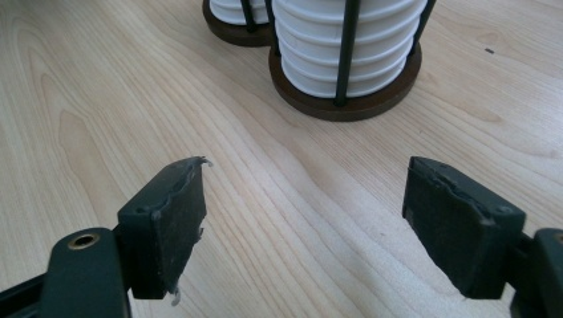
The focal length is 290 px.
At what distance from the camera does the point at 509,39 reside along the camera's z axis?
209 mm

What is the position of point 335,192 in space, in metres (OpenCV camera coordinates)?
(0.032, 0.020, 0.172)

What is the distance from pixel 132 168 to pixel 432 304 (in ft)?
0.65

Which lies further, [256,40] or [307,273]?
[256,40]

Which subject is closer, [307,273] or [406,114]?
[307,273]

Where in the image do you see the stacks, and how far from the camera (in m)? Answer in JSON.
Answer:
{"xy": [345, 45], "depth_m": 0.141}

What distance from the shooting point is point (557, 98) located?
18.1 centimetres

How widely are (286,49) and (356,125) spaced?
0.07 metres

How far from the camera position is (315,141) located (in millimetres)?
190

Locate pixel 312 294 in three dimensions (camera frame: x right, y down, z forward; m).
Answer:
(0.016, 0.070, 0.147)

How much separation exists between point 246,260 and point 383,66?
13.6cm

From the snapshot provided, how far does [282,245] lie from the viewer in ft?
0.53

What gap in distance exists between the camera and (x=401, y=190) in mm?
167

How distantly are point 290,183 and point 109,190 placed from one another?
123 millimetres

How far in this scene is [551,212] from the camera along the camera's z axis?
151 millimetres

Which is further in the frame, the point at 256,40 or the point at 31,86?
the point at 31,86

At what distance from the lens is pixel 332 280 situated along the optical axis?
14.9 centimetres

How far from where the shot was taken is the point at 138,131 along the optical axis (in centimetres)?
21.4
